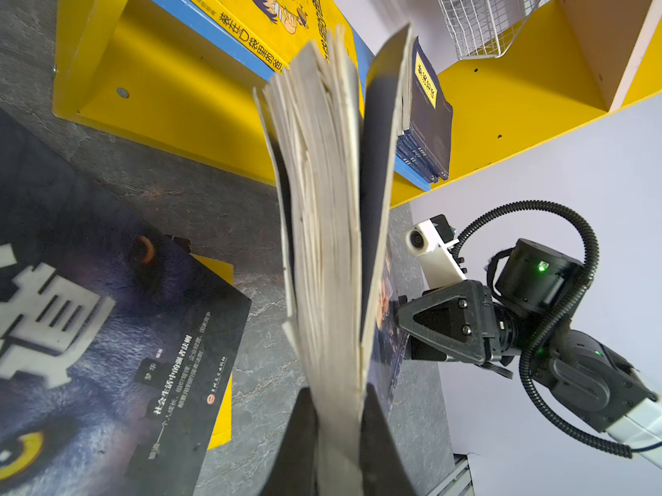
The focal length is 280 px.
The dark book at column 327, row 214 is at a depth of seventy-eight millimetres.
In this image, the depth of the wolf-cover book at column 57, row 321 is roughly one hundred forty-seven millimetres.
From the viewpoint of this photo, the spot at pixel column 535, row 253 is two hundred fifty-nine millimetres away.
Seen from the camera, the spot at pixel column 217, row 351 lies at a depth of two hundred twenty-two millimetres.
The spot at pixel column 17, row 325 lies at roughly one hundred thirty-five millimetres from the camera.
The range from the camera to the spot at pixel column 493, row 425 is six hundred seventy-five millimetres.
